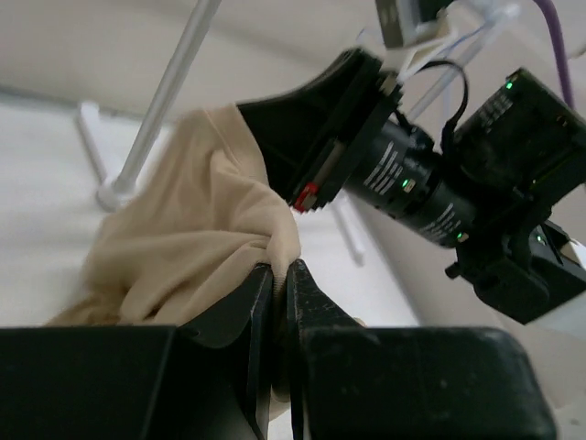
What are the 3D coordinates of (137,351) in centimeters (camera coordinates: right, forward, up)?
(-1.4, 3.2, -1.1)

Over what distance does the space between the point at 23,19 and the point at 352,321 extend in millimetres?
662

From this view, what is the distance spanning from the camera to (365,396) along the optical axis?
3.0 cm

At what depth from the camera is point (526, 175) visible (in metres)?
0.217

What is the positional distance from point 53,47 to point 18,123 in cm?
12.9

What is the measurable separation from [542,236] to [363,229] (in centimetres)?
67.4

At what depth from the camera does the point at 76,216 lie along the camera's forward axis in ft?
1.670

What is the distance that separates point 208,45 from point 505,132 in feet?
1.948

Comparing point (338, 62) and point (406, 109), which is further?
point (406, 109)

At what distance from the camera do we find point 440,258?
848 millimetres

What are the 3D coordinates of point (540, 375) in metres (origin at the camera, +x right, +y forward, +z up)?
(0.491, 0.709, -0.300)

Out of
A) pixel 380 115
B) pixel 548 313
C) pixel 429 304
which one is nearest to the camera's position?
pixel 380 115

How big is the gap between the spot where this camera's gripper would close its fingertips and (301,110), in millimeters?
107

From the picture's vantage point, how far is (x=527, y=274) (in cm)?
23.3

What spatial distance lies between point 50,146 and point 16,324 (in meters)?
0.286

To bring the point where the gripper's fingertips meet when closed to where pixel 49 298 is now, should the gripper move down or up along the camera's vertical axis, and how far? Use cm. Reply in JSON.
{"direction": "down", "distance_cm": 7.3}

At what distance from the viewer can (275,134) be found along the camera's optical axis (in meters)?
0.221

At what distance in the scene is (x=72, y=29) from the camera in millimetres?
538

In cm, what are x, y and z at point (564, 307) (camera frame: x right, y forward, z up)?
(19.3, 25.4, -5.9)

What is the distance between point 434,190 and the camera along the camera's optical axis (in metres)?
0.232

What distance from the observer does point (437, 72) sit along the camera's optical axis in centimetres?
85.0

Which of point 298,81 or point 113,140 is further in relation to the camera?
point 298,81

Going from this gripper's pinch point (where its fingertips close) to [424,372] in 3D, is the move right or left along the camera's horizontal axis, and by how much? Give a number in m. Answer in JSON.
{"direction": "right", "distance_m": 0.017}

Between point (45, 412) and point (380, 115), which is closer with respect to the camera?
point (45, 412)

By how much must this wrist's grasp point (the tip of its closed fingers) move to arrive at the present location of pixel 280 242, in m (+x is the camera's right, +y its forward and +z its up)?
(0.001, -0.024, 0.010)

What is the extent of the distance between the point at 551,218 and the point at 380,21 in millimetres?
660

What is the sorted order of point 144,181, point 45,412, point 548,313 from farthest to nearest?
point 144,181 → point 548,313 → point 45,412
